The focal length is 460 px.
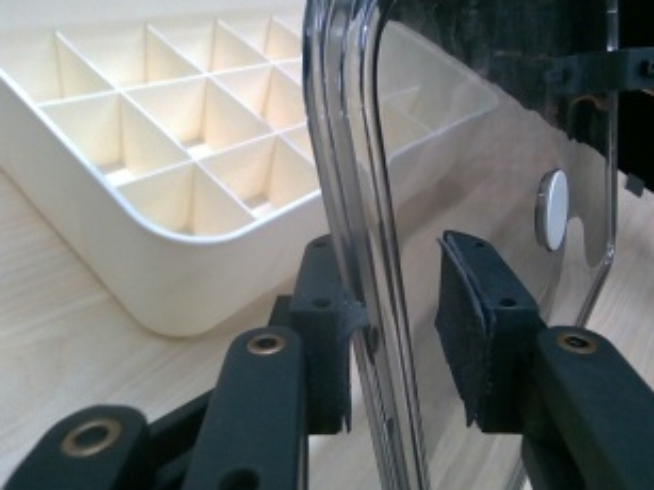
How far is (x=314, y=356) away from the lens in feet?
0.257

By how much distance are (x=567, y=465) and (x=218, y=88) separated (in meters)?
0.274

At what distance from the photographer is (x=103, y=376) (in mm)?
199

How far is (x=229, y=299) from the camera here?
21.2cm

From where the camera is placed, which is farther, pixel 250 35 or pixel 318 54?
pixel 250 35

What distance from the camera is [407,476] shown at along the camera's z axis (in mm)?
97

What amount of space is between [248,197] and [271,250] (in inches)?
3.46

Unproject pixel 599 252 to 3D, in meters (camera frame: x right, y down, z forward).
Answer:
(0.196, 0.005, 0.320)

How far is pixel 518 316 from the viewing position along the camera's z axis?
0.247ft

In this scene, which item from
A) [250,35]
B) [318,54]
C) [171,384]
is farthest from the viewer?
[250,35]

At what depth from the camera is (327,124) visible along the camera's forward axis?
0.262 ft

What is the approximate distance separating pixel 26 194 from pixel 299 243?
14.4 cm

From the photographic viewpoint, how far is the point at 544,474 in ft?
0.215

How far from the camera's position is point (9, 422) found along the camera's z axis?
0.178 meters

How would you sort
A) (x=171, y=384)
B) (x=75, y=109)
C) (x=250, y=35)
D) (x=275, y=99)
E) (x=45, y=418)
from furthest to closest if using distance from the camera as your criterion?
1. (x=250, y=35)
2. (x=275, y=99)
3. (x=75, y=109)
4. (x=171, y=384)
5. (x=45, y=418)

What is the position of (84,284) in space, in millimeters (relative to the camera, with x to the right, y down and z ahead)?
(-114, 19, 224)

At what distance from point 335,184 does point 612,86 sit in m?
0.276

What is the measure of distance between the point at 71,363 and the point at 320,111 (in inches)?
6.88

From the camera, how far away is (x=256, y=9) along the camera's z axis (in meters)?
0.367

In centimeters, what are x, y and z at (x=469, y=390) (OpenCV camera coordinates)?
(2.7, 2.7, 8.5)

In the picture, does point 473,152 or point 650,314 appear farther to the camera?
point 650,314

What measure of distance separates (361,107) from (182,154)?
0.585 feet

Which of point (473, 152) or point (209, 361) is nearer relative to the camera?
point (473, 152)
